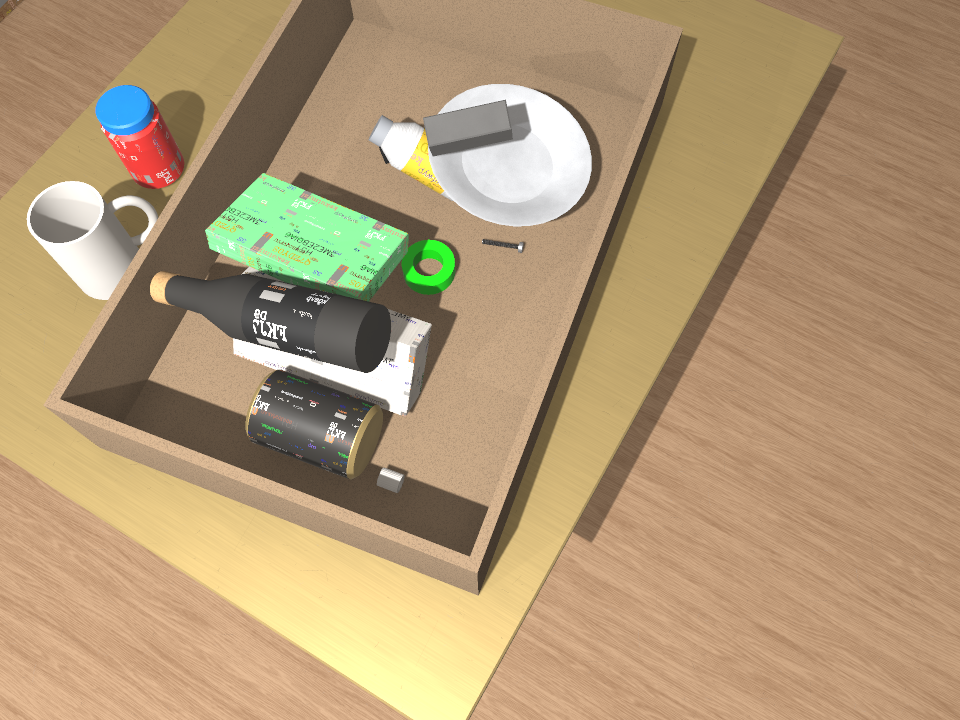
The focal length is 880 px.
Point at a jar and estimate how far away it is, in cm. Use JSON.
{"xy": [140, 136], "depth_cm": 90.3}
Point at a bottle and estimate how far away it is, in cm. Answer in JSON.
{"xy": [285, 317], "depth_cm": 74.5}
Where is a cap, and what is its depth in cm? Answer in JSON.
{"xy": [390, 480], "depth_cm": 83.0}
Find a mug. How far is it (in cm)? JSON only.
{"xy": [98, 247], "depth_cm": 85.5}
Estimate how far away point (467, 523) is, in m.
0.831
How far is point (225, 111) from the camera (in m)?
0.879
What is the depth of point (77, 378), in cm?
77.4
